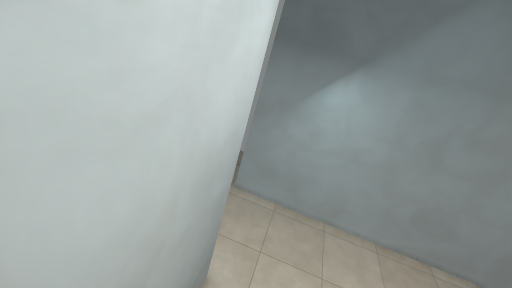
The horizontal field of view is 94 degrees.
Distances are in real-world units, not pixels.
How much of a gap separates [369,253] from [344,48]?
2112 mm

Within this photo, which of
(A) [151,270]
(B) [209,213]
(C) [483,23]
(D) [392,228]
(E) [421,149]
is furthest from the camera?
(D) [392,228]

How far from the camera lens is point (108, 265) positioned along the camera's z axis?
48.6 centimetres

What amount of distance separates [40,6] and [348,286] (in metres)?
2.624

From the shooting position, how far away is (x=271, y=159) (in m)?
2.658

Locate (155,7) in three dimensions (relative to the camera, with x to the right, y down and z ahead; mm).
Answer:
(-149, -203, 356)

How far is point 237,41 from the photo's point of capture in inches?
28.66

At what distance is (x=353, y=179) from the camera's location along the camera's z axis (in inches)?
97.84

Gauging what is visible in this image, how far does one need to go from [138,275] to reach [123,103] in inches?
20.26

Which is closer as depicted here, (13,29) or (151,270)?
(13,29)

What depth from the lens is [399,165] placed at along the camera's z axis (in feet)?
7.535

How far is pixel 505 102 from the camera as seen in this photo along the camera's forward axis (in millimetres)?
1873

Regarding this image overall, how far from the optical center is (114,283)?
536 millimetres

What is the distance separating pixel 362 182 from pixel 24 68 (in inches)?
104.05

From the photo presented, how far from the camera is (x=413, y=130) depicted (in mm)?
2138

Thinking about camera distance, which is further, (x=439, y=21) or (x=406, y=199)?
(x=406, y=199)

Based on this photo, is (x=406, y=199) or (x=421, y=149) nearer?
(x=421, y=149)

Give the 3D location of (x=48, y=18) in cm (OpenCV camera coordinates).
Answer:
(-19.8, -12.0, 22.9)

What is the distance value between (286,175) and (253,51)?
1928mm

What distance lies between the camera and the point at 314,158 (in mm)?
2510

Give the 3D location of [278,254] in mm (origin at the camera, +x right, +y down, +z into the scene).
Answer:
(213, 1048, 2277)

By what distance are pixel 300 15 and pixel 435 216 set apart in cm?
233.0

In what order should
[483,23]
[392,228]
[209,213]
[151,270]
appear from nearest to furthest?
[151,270] → [209,213] → [483,23] → [392,228]
